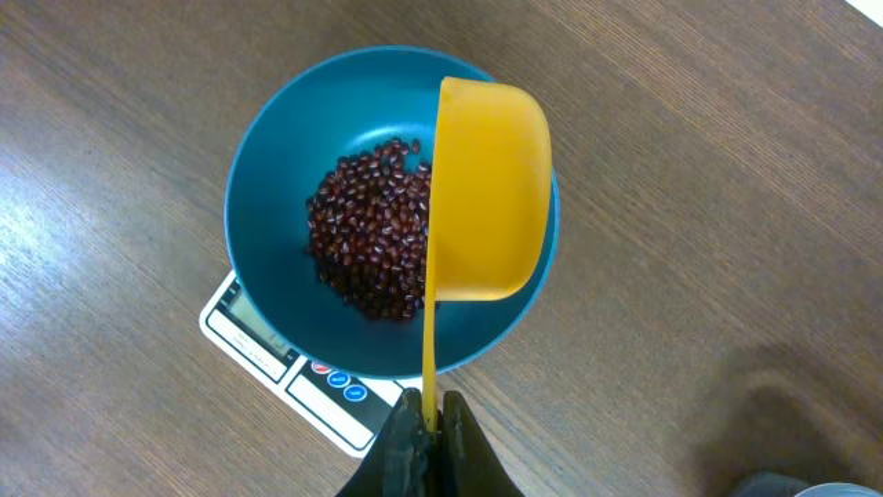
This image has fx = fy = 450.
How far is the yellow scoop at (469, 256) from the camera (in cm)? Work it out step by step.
Real size ≈ 2.7 cm
Edges: (428, 253), (535, 262)
Size in the image = √((535 − 428)² + (262 − 253)²) = 107 px
Distance = focal length × real size ÷ size in the image = 450 × 2.7 ÷ 107 = 11.4 cm
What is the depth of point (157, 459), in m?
0.322
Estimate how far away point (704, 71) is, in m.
0.332
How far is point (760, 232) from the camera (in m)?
0.325
